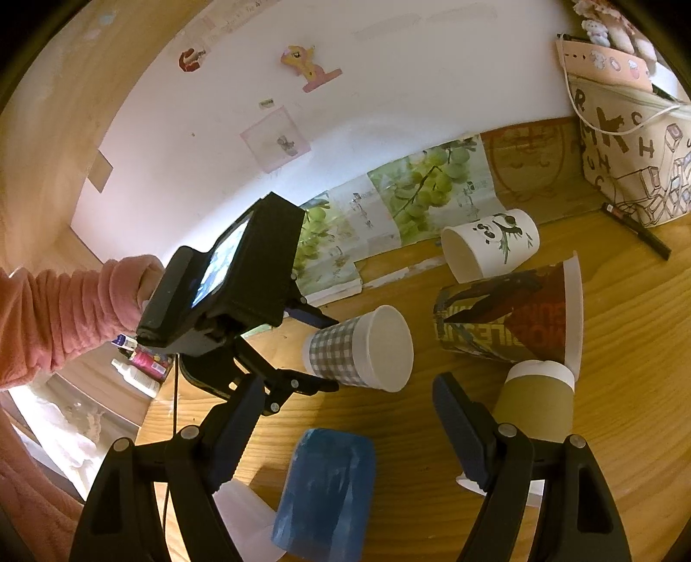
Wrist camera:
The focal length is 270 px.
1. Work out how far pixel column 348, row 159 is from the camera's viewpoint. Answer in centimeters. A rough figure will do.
30cm
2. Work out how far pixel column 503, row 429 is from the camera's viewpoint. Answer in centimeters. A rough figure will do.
7cm
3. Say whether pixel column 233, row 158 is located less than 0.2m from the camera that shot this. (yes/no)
no
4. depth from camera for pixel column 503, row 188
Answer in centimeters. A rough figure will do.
30cm
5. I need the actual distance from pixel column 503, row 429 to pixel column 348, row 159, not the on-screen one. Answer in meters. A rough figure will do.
0.32m
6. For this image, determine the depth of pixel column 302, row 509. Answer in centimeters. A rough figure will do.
14cm
